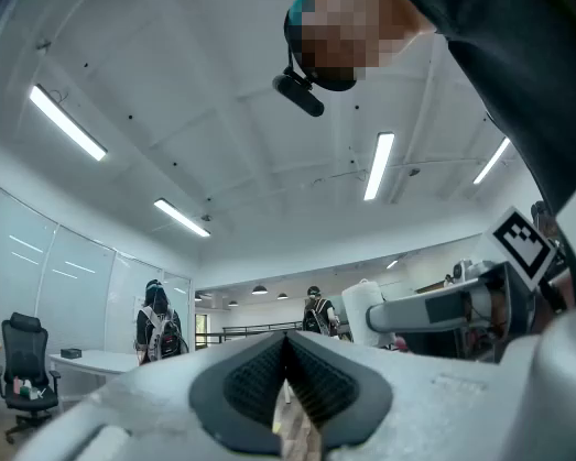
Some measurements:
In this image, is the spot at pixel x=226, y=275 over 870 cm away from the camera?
No.
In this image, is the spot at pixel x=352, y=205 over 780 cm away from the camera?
No.
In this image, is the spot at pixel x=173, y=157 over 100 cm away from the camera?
Yes.
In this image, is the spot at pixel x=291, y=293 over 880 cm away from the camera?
No.
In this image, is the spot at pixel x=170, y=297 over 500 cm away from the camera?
No.
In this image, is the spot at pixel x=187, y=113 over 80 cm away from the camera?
Yes.
